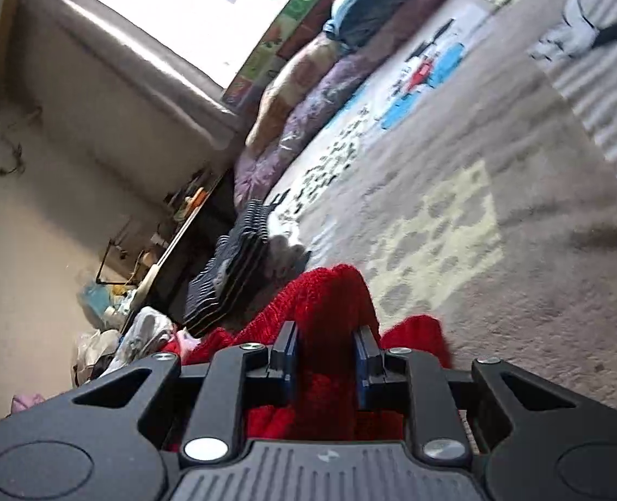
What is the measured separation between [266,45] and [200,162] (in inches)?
28.77

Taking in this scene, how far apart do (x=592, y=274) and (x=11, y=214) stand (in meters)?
2.418

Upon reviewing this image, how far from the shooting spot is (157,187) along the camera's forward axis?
224.0 cm

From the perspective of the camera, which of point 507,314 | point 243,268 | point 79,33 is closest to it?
point 507,314

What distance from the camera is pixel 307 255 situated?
0.531 m

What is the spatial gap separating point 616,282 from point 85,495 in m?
0.178

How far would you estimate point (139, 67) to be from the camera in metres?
1.645

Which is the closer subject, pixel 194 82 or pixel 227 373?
pixel 227 373

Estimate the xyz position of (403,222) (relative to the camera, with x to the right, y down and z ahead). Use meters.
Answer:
(0.082, -0.024, 0.345)

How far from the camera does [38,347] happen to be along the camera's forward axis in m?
1.587

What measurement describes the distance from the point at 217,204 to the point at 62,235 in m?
0.890

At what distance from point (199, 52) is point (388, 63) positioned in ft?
3.818

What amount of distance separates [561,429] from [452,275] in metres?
0.195

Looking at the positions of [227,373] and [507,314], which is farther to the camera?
[507,314]

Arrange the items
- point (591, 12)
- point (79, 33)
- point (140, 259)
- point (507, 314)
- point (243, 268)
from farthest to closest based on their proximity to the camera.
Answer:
point (140, 259) > point (79, 33) > point (243, 268) > point (591, 12) > point (507, 314)

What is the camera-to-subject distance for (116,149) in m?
2.112

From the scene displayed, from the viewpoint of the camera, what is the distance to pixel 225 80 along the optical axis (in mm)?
1777

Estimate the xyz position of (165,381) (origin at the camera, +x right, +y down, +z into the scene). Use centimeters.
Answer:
(-3.1, 2.8, 8.1)

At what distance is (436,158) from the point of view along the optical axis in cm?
36.0

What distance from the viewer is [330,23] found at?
116.8cm

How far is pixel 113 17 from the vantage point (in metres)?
1.600

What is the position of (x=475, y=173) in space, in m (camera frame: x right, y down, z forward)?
(0.125, -0.058, 0.284)
